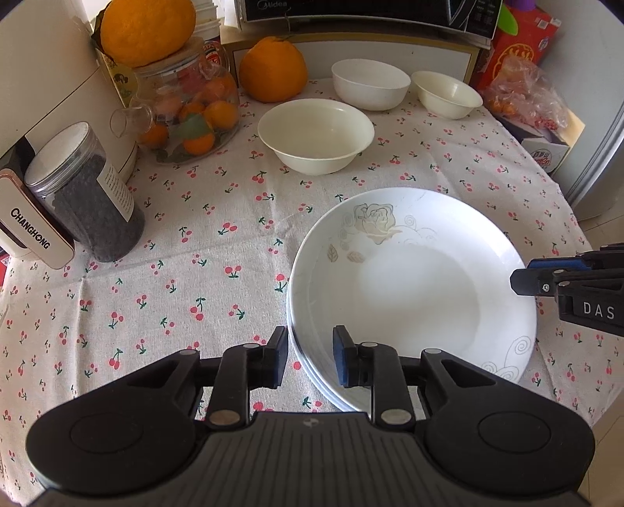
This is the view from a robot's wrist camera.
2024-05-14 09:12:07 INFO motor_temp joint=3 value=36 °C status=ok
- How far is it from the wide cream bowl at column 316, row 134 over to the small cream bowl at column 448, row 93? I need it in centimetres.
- Between the wide cream bowl at column 316, row 134 and the small cream bowl at column 448, row 93, the distance is 26.2 centimeters.
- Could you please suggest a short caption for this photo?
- Gripper reaching toward tableware
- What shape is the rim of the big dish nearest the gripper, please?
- Round
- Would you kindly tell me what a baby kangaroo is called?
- A joey
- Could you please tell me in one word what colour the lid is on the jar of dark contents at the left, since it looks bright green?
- White
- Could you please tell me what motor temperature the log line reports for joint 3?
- The log line reports a motor temperature of 36 °C for joint 3.
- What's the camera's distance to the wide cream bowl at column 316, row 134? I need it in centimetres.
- In camera coordinates, the wide cream bowl at column 316, row 134 has a depth of 30.9 centimeters.
